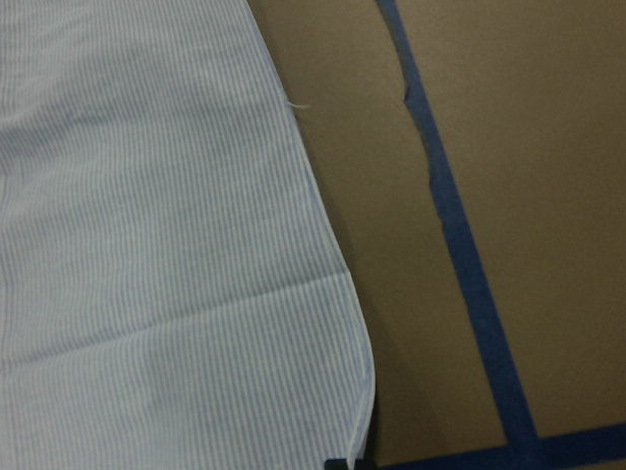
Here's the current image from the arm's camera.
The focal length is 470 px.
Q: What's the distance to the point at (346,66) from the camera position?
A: About 21.4 centimeters
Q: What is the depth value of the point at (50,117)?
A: About 24.4 centimeters
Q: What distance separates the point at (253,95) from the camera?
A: About 21.9 centimeters
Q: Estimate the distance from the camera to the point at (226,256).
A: About 19.9 centimeters
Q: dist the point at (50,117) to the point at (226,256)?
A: About 13.0 centimeters
